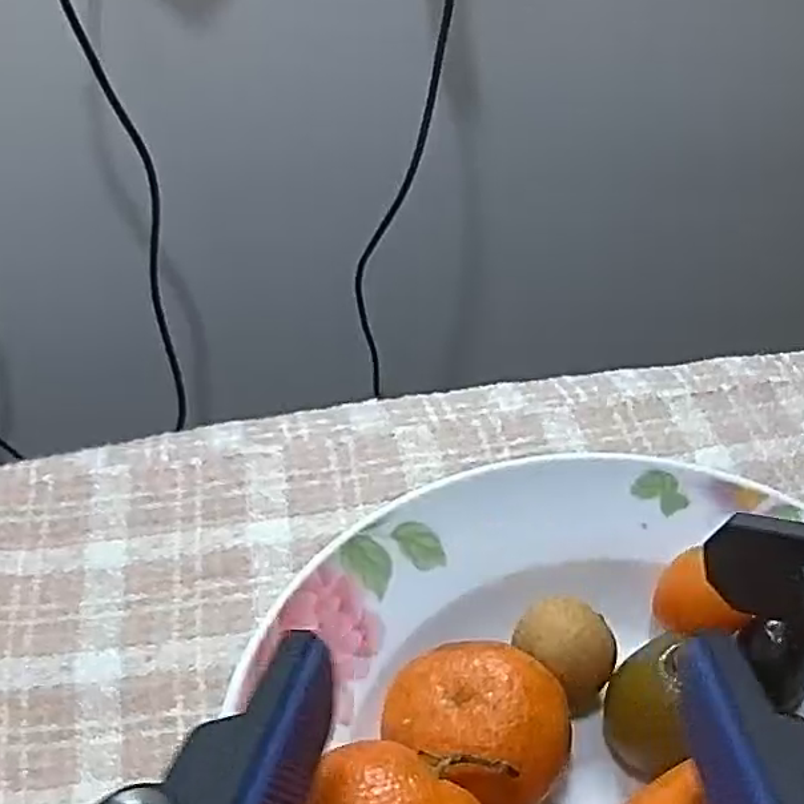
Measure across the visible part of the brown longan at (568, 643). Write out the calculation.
Physical span ≈ 2.5 cm
Edge pixels: (535, 603), (604, 687)
Apparent span = √((604 − 535)² + (687 − 603)²) = 109 px
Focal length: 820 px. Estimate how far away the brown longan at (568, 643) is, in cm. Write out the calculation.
Depth = focal length × physical span ÷ apparent span = 820 × 2.5 ÷ 109 = 18.8 cm
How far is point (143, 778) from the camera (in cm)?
16.4
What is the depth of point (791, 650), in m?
0.176
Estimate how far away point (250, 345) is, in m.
0.438
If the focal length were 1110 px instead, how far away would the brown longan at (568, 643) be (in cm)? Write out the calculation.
Depth = focal length × physical span ÷ apparent span = 1110 × 2.5 ÷ 109 = 25.5 cm
